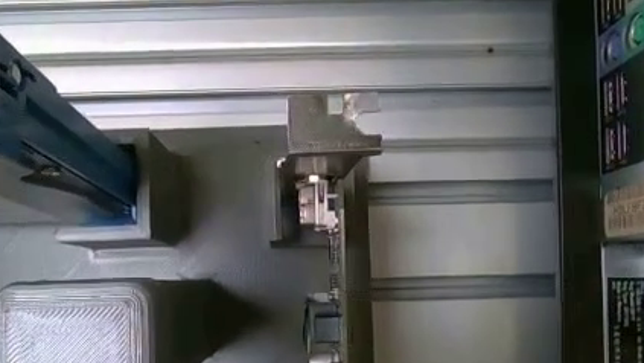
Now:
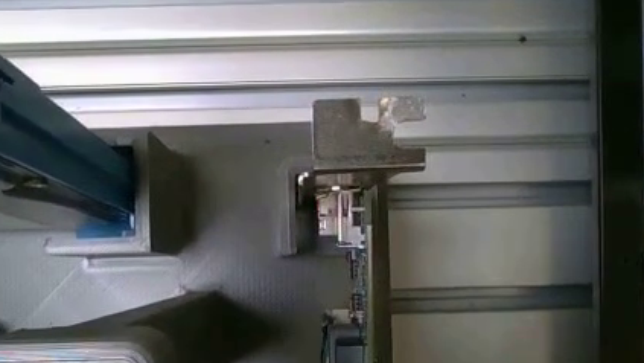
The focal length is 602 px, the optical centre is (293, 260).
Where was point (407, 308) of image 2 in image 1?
[387, 297]
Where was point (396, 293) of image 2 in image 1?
[376, 282]
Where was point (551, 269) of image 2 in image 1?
[518, 259]
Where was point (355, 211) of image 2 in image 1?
[330, 197]
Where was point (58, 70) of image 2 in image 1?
[71, 79]
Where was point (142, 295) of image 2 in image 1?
hidden
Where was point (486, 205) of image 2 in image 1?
[458, 201]
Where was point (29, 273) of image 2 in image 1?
[39, 264]
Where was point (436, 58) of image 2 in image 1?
[411, 68]
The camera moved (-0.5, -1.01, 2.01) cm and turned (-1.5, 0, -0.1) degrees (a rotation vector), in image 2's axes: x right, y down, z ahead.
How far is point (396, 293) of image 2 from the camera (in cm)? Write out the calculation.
Same point in image 1: (376, 282)
Lens distortion: small
Corrected for the turn = (376, 282) rotated by (1.5, 0, 0.1) degrees = (376, 266)
Shift in y = 266 - 293 = -27 px
Pixels from centre = 266 - 260 = 6 px
Depth = (focal length * move down - pixels from centre * move ahead) / shift = (602 * (-1.01) - 6 * 2.01) / (-27) = (-608.02 - 12.06) / (-27) = -620.08 / (-27) = 23.0 cm
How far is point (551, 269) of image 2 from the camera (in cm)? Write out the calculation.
Same point in image 1: (518, 259)
Lens distortion: small
Corrected for the turn = (518, 259) rotated by (1.5, 0, 0.1) degrees = (518, 244)
Shift in x = 518 - 551 = -33 px
Pixels from centre = 518 - 293 = 225 px
Depth = (focal length * move right - pixels from centre * move ahead) / shift = (602 * (-0.5) - 225 * 2.01) / (-33) = (-301 - 452.25) / (-33) = -753.25 / (-33) = 22.8 cm
